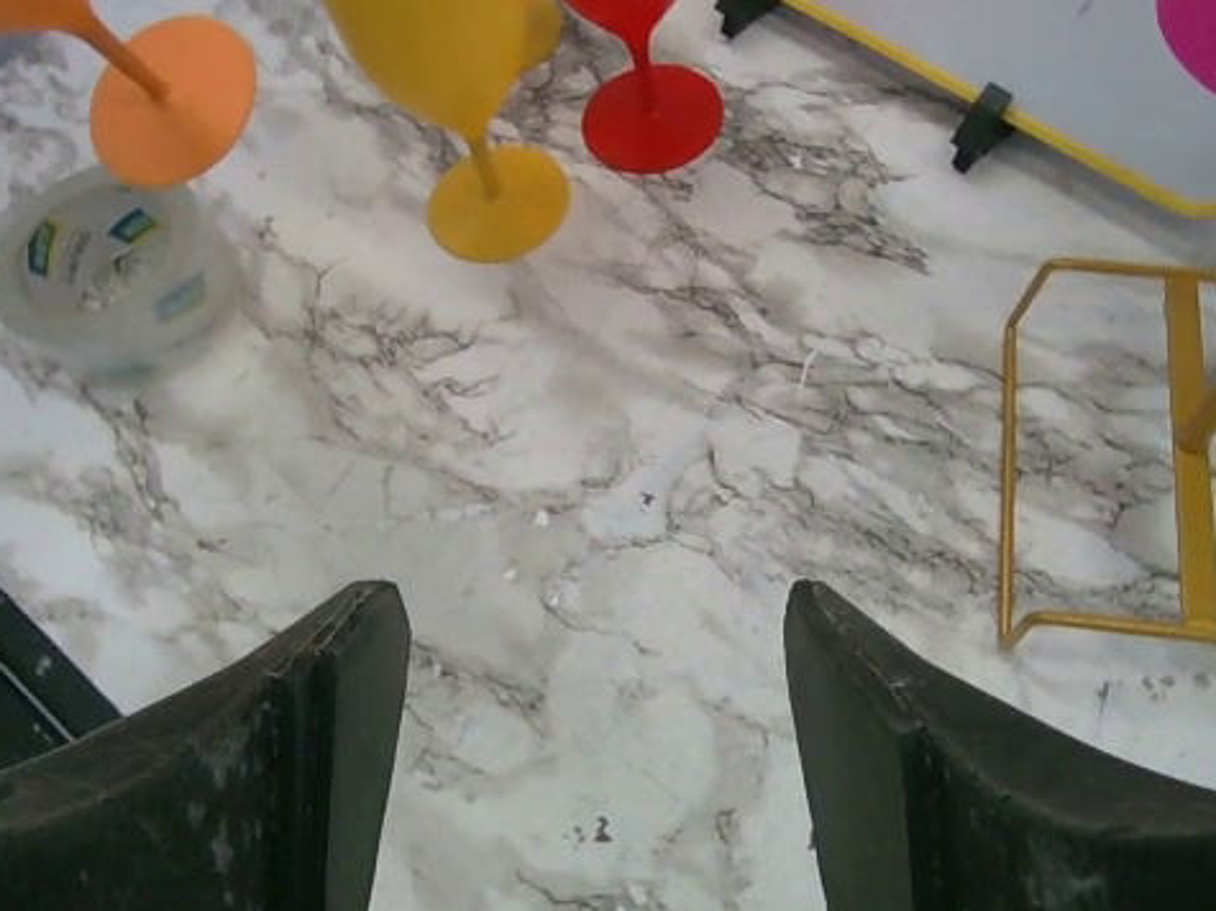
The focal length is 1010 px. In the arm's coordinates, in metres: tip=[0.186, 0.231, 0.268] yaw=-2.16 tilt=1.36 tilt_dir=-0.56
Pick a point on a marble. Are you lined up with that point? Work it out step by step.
Marble: pixel (597, 443)
Going straight down, the gripper lands at: (712, 848)
Offset right in the picture: about -0.044 m
Offset up in the picture: about 0.172 m
Picture right, in the arm's axes = (cos(yaw), sin(yaw)) = (cos(-2.16), sin(-2.16)) = (-0.556, -0.831)
Picture up, in the arm's axes = (-sin(yaw), cos(yaw)) = (0.831, -0.556)
Move = offset right * picture right + offset up * picture up = -0.044 * (-0.556, -0.831) + 0.172 * (0.831, -0.556) = (0.167, -0.059) m
New position = tip + move = (0.186, 0.231) + (0.167, -0.059) = (0.353, 0.172) m
Length of the move = sqrt(0.167^2 + (-0.059)^2) = 0.177 m
Lined up (within 0.02 m)? 0.177 >= 0.02, so no
